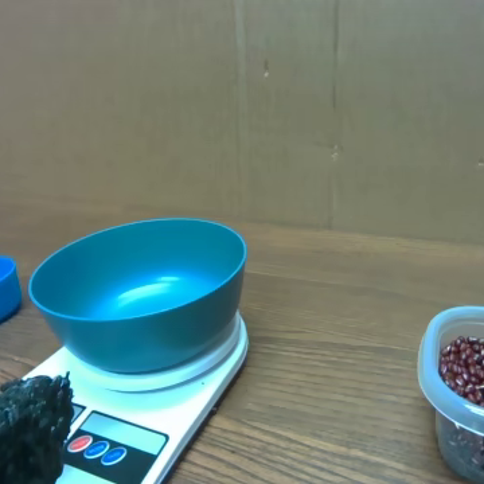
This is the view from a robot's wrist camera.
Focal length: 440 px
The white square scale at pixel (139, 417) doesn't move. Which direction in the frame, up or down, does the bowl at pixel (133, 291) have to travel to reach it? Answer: down
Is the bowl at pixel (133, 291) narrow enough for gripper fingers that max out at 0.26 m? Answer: Yes.
